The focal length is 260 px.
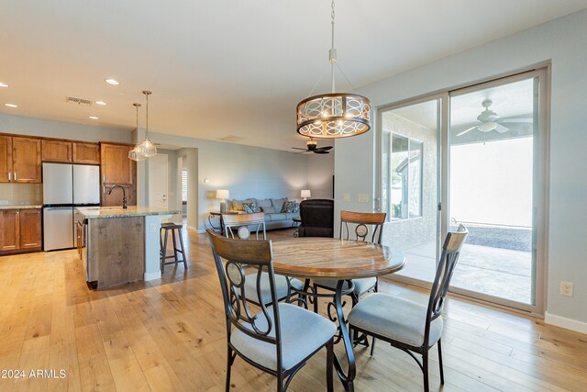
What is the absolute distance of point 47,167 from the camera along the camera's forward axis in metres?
4.95

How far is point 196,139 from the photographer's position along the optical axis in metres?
7.16

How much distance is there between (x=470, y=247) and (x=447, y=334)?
1.27 metres

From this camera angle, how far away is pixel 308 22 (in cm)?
232

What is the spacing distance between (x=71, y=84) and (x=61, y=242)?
3.20 meters

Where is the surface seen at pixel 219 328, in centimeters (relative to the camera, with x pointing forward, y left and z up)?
(231, 65, -116)

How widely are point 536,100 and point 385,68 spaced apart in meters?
1.53

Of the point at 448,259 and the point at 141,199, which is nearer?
the point at 448,259

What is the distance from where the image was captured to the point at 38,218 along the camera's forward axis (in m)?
4.94

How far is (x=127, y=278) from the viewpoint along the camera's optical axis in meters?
3.41

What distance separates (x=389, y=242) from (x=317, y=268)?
262 centimetres

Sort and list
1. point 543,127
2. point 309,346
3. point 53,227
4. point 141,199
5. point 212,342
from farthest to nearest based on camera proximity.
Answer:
point 141,199 → point 53,227 → point 543,127 → point 212,342 → point 309,346

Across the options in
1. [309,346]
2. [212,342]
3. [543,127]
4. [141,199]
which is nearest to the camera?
[309,346]

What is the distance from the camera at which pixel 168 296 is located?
3021 millimetres

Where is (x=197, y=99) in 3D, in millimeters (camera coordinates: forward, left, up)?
(4242, 1552, 1559)

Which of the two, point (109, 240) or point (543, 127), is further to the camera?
point (109, 240)

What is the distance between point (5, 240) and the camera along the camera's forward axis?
4.67 metres

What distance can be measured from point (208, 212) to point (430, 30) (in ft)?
21.4

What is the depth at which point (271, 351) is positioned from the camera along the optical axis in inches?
48.3

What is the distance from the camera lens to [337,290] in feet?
5.57

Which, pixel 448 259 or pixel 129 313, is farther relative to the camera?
pixel 129 313

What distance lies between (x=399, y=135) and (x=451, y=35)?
53.3 inches

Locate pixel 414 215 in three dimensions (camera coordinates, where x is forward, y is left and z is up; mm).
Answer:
(3557, -1637, -261)
